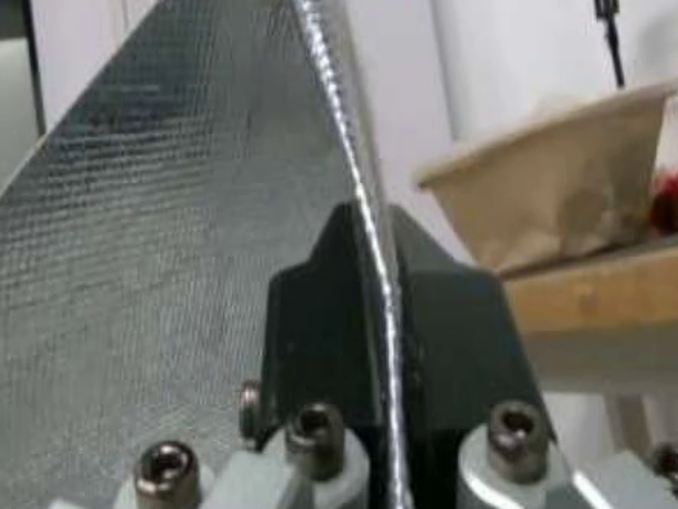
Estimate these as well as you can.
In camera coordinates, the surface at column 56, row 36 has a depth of 154cm.
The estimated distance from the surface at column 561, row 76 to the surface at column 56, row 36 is 101cm.
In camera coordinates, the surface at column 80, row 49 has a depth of 142cm.
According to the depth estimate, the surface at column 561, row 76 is 133cm from the camera.
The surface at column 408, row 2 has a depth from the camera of 161cm.
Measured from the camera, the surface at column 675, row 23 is 110cm away.
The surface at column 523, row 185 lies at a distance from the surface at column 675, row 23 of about 78cm.
